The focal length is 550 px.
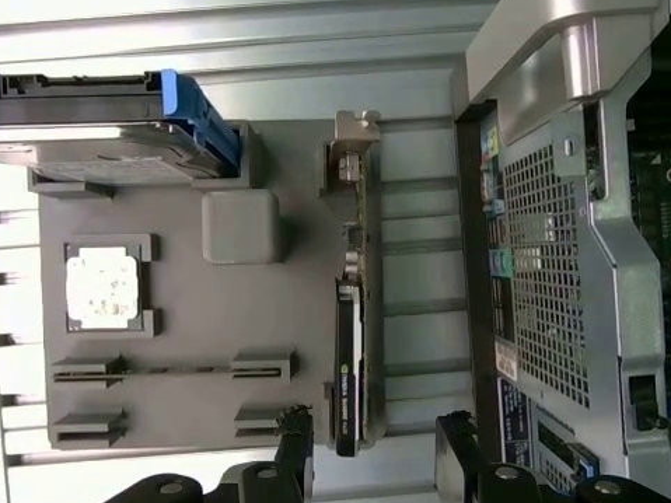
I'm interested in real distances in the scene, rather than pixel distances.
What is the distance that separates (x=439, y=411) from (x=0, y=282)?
0.989 ft

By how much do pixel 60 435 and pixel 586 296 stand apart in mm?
306

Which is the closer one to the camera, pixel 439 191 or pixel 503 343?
pixel 503 343

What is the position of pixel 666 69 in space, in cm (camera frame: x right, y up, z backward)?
(20.2, 11.1, -33.3)

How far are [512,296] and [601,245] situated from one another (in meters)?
0.11

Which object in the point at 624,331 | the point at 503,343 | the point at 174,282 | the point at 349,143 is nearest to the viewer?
the point at 624,331

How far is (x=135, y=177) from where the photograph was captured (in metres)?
0.31

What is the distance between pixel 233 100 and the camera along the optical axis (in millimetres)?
363

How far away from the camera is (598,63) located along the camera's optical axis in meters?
0.20

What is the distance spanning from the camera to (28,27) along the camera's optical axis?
0.37 m

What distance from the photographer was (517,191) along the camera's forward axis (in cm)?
28.5

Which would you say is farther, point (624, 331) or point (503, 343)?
point (503, 343)

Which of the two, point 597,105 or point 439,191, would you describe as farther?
point 439,191

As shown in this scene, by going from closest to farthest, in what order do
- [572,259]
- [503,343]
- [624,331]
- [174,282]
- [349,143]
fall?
[624,331] → [572,259] → [349,143] → [503,343] → [174,282]

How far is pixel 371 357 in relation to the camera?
0.35m

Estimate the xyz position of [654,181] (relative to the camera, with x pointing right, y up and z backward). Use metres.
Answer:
(0.199, 0.044, -0.339)

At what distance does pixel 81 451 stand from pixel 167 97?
0.896 ft

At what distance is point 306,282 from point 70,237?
149 millimetres

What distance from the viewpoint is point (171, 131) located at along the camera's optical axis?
0.706 feet

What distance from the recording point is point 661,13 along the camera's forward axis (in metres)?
0.19

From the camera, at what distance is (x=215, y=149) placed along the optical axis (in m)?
0.27

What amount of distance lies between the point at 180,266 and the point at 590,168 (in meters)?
0.25

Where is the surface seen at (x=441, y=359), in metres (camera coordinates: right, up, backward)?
(0.070, -0.071, -0.360)
